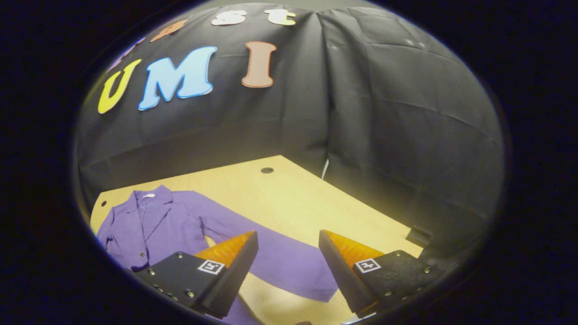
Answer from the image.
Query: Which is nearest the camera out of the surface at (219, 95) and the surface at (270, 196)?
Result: the surface at (270, 196)
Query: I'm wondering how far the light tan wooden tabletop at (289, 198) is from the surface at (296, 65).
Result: 0.693 m
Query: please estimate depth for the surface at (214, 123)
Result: 0.515 m
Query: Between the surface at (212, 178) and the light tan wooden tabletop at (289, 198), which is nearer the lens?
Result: the light tan wooden tabletop at (289, 198)
